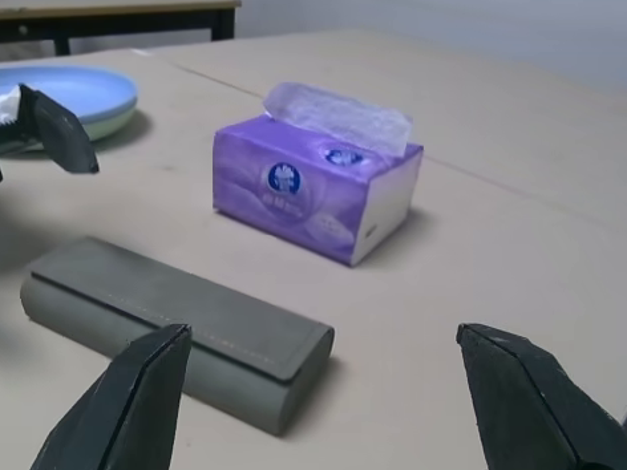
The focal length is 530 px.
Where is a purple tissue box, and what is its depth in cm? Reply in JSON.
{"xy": [331, 195], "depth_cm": 32.5}
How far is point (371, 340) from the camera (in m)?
0.283
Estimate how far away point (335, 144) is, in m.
0.344
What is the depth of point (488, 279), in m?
0.343
